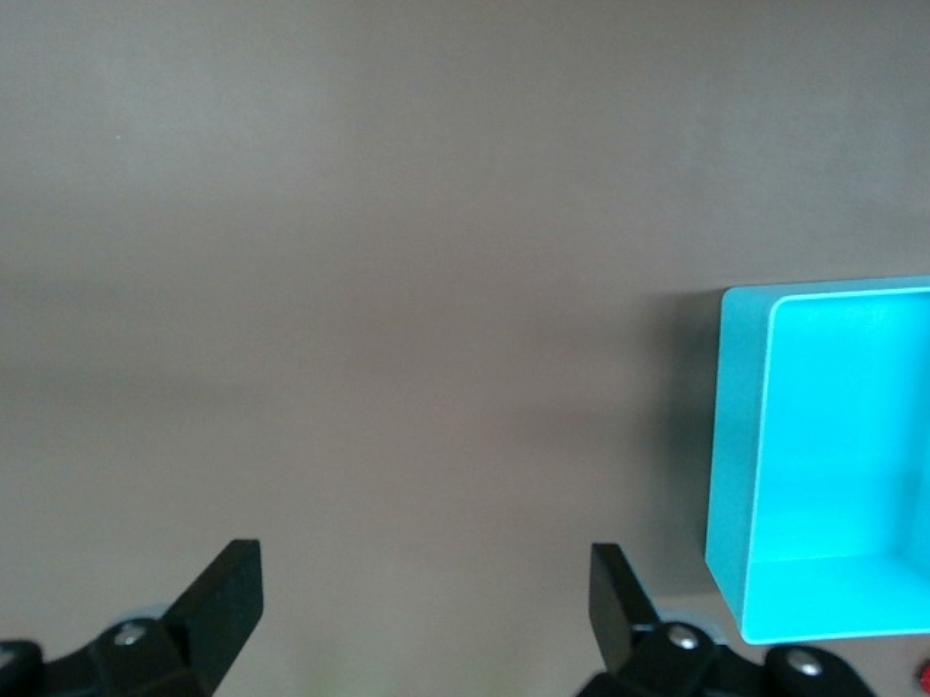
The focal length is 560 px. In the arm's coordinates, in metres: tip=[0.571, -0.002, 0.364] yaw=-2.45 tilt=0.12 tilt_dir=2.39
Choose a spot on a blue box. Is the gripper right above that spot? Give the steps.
Blue box: at (737, 436)
Going straight down, the gripper lands at: (446, 321)
Error right in the image ≈ 0.259 m
Error up in the image ≈ -0.099 m
Image right, in the arm's axes = (cos(yaw), sin(yaw)) = (cos(-2.45), sin(-2.45)) = (-0.770, -0.638)
Image up, in the arm's axes = (-sin(yaw), cos(yaw)) = (0.638, -0.770)
Move = error right × image right + error up × image up = 0.259 × (-0.770, -0.638) + (-0.099) × (0.638, -0.770) = (-0.263, -0.089) m
New position = tip + move = (0.571, -0.002) + (-0.263, -0.089) = (0.308, -0.091) m
Length of the move = √((-0.263)² + (-0.089)²) = 0.278 m
Lined up (within 0.02 m)? 0.278 ≥ 0.02, so no
